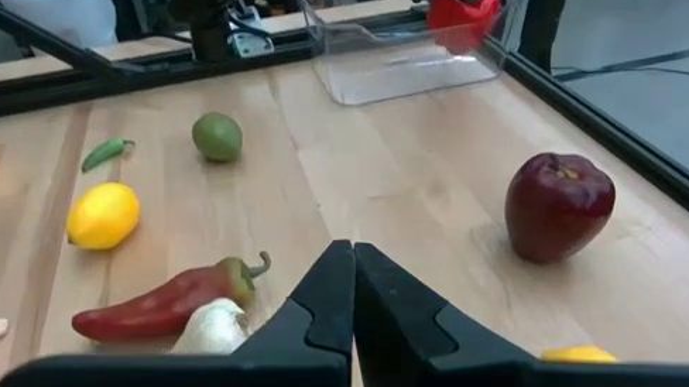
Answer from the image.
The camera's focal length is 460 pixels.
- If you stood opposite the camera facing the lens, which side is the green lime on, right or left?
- right
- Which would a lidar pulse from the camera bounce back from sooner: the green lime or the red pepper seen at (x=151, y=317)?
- the red pepper
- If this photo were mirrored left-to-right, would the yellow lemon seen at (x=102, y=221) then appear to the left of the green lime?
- no
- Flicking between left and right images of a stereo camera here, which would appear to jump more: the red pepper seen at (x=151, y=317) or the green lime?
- the red pepper
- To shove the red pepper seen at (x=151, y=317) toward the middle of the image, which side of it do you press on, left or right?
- left
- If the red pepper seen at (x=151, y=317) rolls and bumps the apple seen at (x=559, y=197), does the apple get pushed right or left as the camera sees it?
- right
